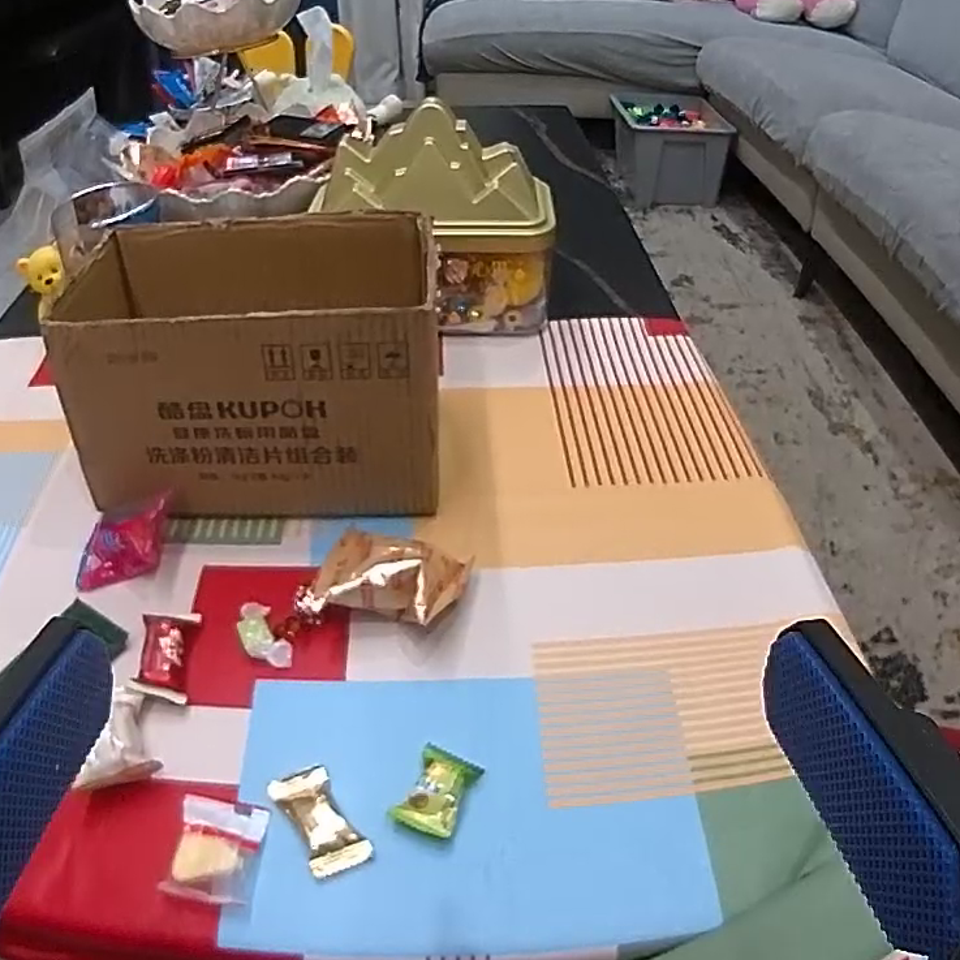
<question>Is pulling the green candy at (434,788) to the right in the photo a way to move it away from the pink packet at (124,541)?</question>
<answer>Yes.</answer>
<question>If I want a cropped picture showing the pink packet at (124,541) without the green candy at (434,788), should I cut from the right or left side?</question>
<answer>Right.</answer>
